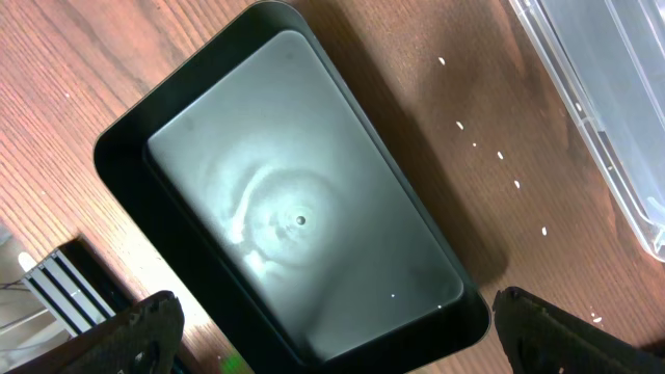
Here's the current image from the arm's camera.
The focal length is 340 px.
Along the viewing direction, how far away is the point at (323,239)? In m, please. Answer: 0.28
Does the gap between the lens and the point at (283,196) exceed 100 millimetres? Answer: Yes
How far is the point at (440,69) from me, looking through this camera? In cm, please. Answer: 23
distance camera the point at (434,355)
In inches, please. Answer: 10
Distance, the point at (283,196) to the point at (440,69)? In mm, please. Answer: 151
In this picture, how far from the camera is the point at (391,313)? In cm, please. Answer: 29
